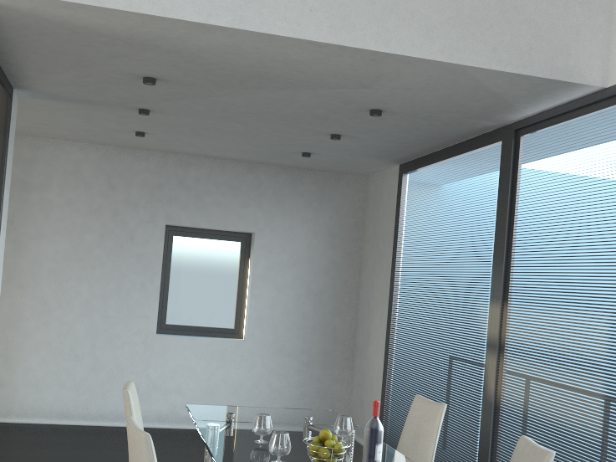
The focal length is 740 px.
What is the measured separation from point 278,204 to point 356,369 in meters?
1.87

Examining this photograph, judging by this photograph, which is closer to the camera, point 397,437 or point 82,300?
point 397,437

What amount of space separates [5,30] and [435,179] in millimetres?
3539

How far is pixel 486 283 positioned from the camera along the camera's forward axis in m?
5.10

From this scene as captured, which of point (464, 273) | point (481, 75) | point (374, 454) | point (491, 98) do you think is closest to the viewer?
point (374, 454)

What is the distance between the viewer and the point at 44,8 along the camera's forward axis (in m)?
3.50

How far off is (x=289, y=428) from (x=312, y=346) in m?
3.66

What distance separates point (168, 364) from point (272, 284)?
131 centimetres

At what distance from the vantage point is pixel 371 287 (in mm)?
7370

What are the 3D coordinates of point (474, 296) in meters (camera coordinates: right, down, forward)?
(1.18, 0.47, 5.29)

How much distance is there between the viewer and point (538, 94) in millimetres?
4308

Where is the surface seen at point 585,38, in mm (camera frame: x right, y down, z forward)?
(1481, -1022, 4052)

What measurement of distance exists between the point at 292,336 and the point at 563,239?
148 inches

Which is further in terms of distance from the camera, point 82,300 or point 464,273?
point 82,300

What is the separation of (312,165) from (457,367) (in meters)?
2.78

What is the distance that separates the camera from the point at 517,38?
3.95 metres

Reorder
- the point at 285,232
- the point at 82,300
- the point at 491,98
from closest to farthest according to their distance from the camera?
1. the point at 491,98
2. the point at 82,300
3. the point at 285,232

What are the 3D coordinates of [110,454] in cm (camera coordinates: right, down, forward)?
(-162, 183, 596)

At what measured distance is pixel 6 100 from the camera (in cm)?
492

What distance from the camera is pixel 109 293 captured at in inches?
280

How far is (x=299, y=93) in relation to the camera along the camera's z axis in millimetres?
4680

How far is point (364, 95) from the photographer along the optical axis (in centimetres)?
462

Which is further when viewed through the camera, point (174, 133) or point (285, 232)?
point (285, 232)
